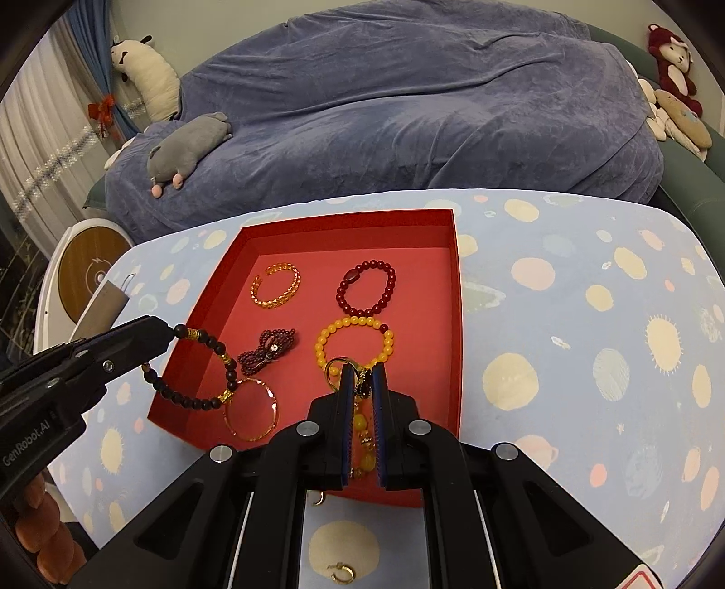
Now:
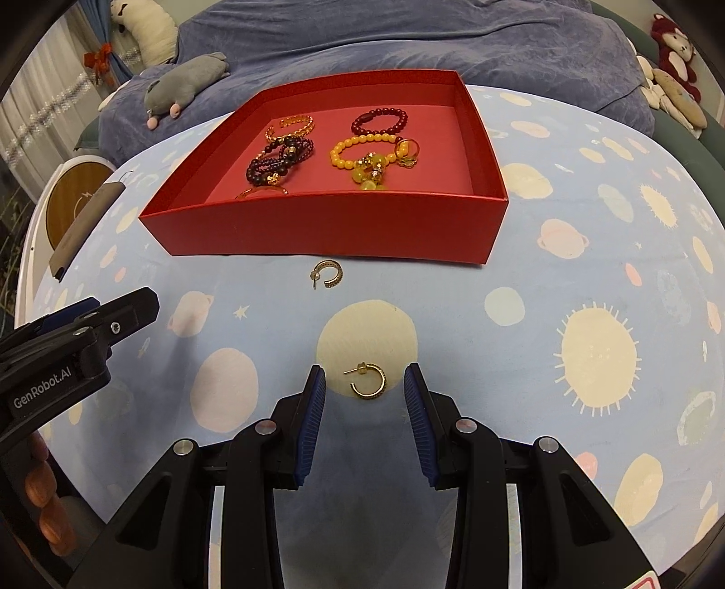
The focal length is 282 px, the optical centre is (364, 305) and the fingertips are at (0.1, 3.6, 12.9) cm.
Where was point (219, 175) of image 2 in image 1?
[208, 354]
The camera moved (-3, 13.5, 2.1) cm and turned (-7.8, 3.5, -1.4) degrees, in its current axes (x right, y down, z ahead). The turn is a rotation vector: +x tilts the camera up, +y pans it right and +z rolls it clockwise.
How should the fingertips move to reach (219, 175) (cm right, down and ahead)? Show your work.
In image 1: (208, 354)
Lens distortion: too large to triangulate
Depth by eye ~ 23.8 cm
Right of the camera ~ -14.9 cm
Down from the camera ~ -13.2 cm
Offset = (right, down, depth) - fingertips = (-14.9, -13.2, 23.8) - (0.1, 3.6, 12.9) = (-15.0, -16.8, 10.9) cm
Would the fingertips close on that exact spot? no
